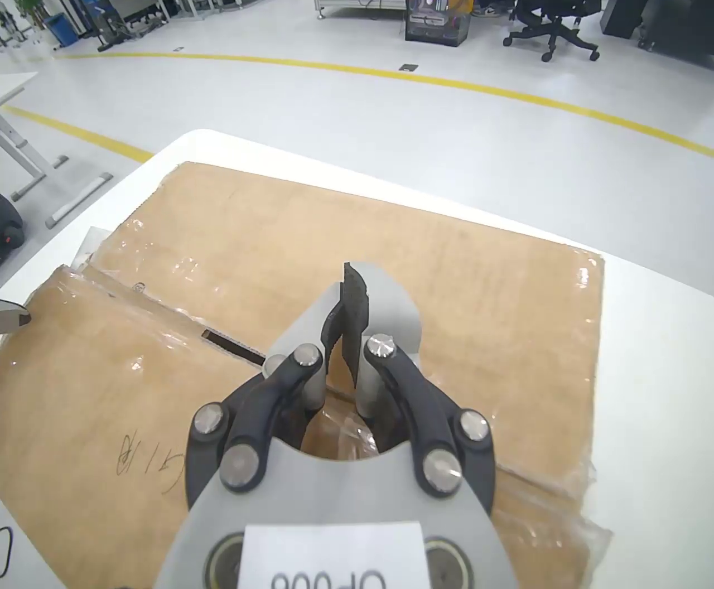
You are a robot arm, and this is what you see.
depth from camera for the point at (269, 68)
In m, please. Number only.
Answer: 2.153
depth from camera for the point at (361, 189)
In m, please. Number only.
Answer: 0.413
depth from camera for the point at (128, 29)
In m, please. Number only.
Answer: 3.291
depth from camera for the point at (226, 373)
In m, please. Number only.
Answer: 0.133
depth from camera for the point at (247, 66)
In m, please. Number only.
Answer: 2.233
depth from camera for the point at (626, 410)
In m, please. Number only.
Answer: 0.228
